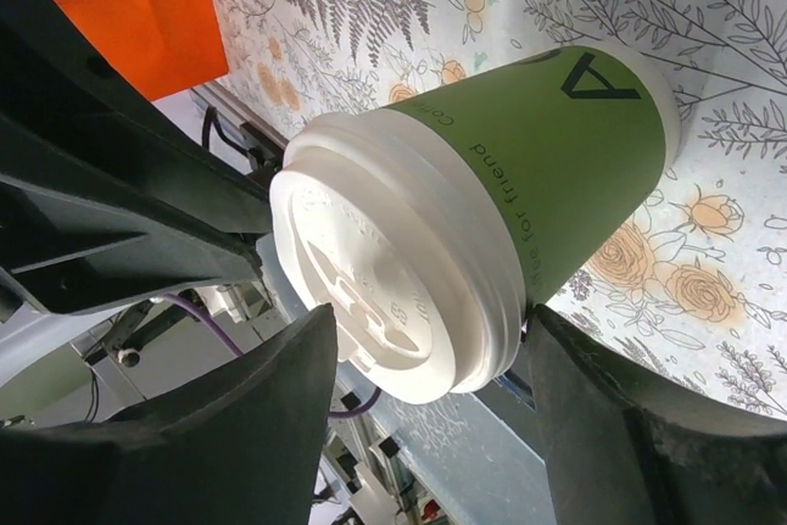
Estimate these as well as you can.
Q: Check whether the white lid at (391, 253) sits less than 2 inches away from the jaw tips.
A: Yes.
